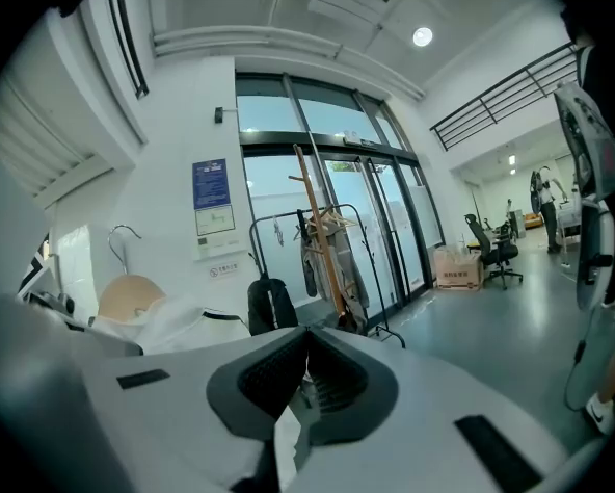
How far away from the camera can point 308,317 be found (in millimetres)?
1676

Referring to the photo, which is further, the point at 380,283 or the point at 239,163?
the point at 380,283

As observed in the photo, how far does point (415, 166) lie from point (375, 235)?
2348mm

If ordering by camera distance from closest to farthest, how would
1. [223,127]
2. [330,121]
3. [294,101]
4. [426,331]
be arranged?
[223,127] → [426,331] → [294,101] → [330,121]

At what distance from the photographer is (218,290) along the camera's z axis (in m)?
1.070

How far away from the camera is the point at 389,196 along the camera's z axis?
231.1 centimetres

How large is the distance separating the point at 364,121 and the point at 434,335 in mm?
3702

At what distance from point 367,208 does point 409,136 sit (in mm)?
2711

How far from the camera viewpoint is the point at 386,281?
2087 millimetres

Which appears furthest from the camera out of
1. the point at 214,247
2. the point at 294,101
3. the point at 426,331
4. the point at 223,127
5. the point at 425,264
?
the point at 425,264

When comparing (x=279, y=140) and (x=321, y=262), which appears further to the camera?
(x=279, y=140)

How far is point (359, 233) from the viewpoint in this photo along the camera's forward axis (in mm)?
1995

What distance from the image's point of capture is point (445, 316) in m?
1.486

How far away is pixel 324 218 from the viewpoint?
1.336m

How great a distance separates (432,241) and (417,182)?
132.7 cm

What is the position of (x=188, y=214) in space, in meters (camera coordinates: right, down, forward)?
(-0.918, -0.245, 1.037)

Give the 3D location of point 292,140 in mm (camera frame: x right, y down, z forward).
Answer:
(-192, -1313, 1737)

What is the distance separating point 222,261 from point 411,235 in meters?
2.801

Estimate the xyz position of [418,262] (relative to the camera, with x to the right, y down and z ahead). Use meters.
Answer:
(1.949, 0.283, 2.418)

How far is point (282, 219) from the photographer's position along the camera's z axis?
1629 mm

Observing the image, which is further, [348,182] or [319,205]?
[348,182]

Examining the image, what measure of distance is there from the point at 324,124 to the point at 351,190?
1197mm

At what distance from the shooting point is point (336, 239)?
4.036 feet
